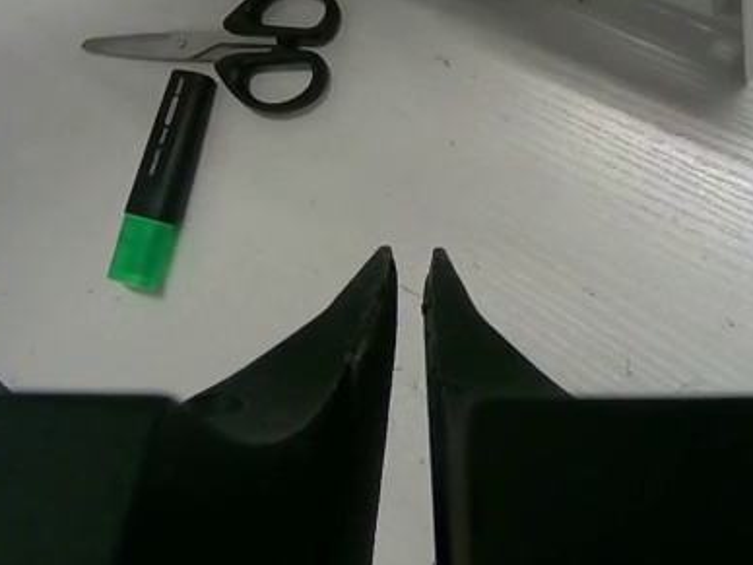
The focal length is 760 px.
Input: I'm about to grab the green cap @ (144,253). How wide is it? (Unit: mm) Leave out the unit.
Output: 25
